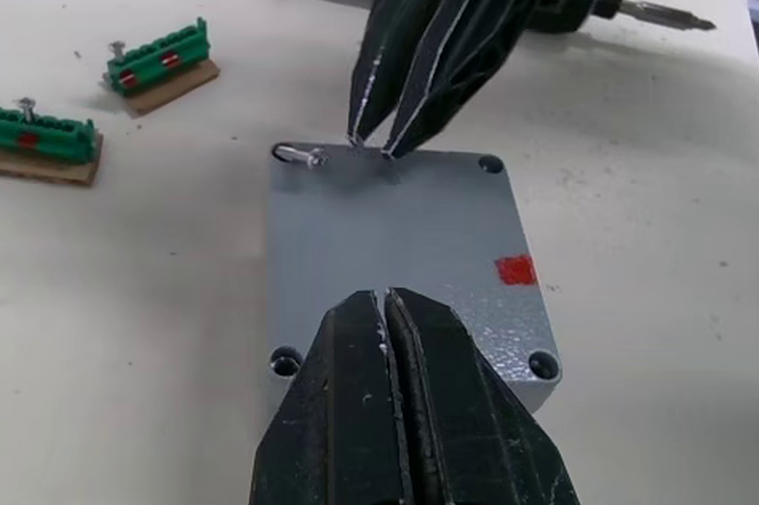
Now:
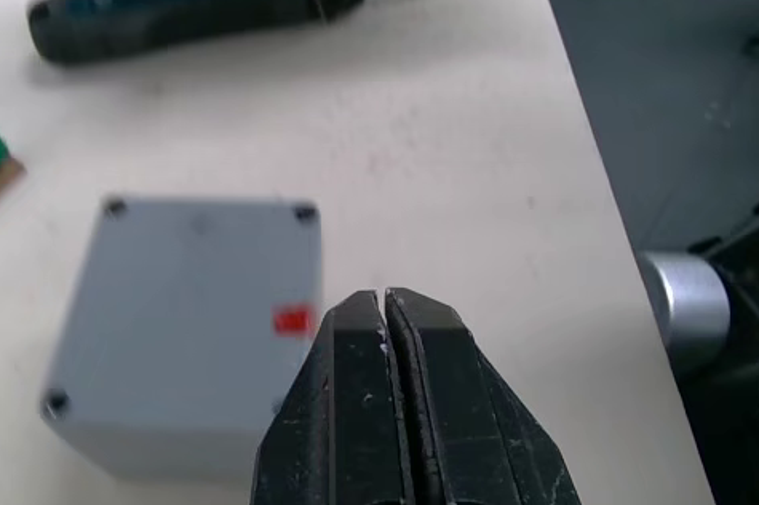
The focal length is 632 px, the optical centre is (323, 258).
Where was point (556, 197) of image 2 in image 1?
[752, 268]
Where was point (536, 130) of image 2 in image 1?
[738, 197]
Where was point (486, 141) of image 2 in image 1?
[685, 192]
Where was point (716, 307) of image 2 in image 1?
out of view
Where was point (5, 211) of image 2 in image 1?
[190, 107]
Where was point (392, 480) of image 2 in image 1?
on the gripper
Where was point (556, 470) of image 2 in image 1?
on the gripper
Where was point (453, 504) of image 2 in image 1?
on the gripper
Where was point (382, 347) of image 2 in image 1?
on the gripper
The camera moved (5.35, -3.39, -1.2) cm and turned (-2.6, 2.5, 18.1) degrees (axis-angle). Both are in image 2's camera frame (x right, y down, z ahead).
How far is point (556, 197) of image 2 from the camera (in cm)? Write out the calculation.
In image 1: (752, 268)
Lens distortion: small
With the camera's turn undone = (752, 268) rotated by (2.6, -2.5, -18.1) degrees = (693, 113)
Disparity in x = 693 - 556 = 137 px
Pixels from centre = 693 - 323 = 370 px
Depth = (focal length · move right - pixels from centre · move ahead) / disparity = (632 · 5.35 - 370 · (-1.2)) / 137 = (3381.2 - (-444)) / 137 = 3825.2 / 137 = 27.9 cm
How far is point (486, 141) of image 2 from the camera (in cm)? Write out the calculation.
In image 1: (685, 192)
Lens distortion: small
With the camera's turn undone = (685, 192) rotated by (2.6, -2.5, -18.1) degrees = (611, 61)
Disparity in x = 611 - 486 = 125 px
Pixels from centre = 611 - 323 = 288 px
Depth = (focal length · move right - pixels from centre · move ahead) / disparity = (632 · 5.35 - 288 · (-1.2)) / 125 = (3381.2 - (-345.6)) / 125 = 3726.8 / 125 = 29.8 cm
